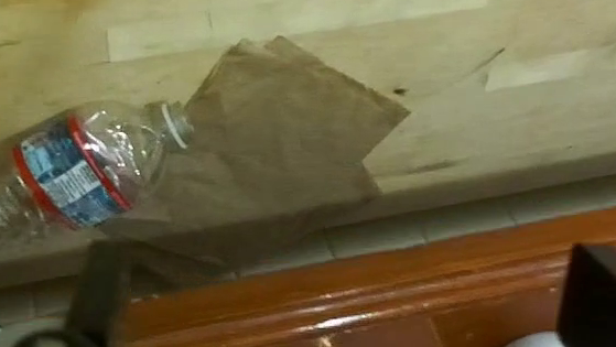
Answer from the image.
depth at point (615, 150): 67.5 centimetres
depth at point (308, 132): 54.1 centimetres
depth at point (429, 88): 55.6 centimetres
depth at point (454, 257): 46.1 centimetres
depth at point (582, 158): 66.8 centimetres
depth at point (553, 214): 69.2 centimetres
